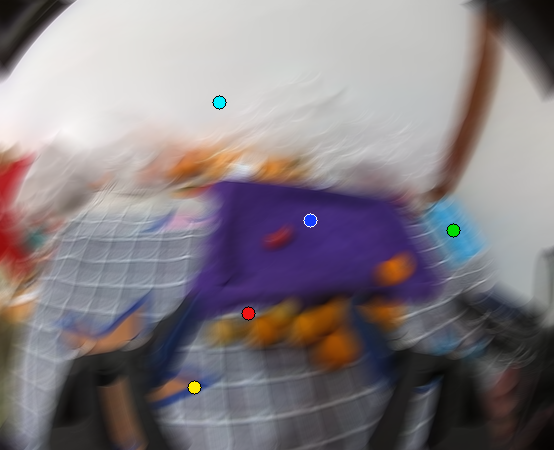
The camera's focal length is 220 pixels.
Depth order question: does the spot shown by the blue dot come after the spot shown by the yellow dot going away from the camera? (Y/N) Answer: Y
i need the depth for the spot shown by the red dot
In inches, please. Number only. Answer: 8.6
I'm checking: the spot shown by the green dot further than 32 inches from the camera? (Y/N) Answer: N
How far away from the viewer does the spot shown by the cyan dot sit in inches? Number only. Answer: 15.4
